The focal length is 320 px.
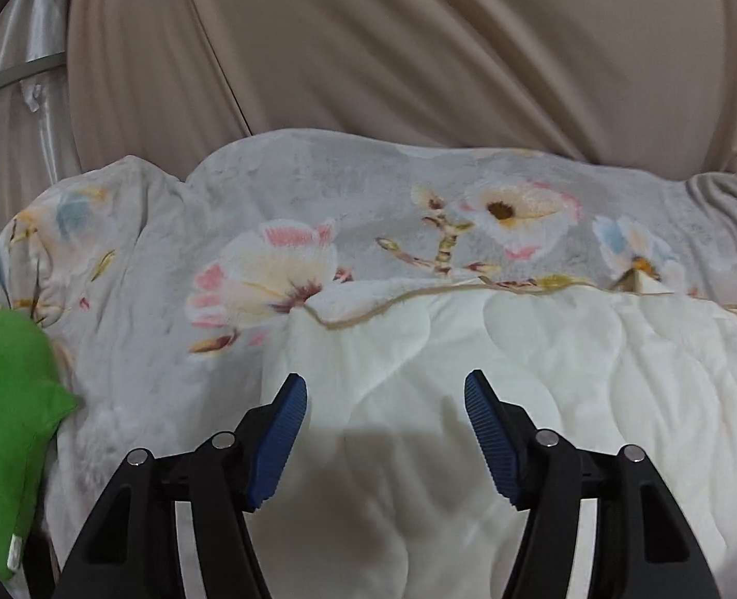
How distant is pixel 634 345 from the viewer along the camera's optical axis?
146 millimetres

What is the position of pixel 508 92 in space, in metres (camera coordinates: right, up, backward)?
(0.213, 0.322, -0.383)

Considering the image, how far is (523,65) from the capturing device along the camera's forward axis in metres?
0.338

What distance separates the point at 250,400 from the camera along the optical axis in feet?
0.768

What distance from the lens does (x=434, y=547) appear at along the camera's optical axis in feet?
0.342

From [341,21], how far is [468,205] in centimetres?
32.9

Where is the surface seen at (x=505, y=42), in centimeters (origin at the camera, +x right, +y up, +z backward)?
(19.1, 37.0, -31.4)

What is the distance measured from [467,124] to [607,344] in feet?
1.420

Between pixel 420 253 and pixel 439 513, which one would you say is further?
pixel 420 253

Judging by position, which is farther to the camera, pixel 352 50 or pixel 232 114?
pixel 232 114

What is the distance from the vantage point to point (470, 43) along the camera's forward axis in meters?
0.327

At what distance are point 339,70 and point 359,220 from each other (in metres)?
0.251

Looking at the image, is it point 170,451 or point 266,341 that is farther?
point 266,341

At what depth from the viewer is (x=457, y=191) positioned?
41.0cm

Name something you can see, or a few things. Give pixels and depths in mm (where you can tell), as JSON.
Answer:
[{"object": "beige curtain", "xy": [411, 50], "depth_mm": 352}, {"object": "green cloth", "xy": [8, 423]}]

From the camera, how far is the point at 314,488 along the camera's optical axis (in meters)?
0.129

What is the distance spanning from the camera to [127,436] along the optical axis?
20.0cm

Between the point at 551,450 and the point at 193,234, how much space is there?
455 mm
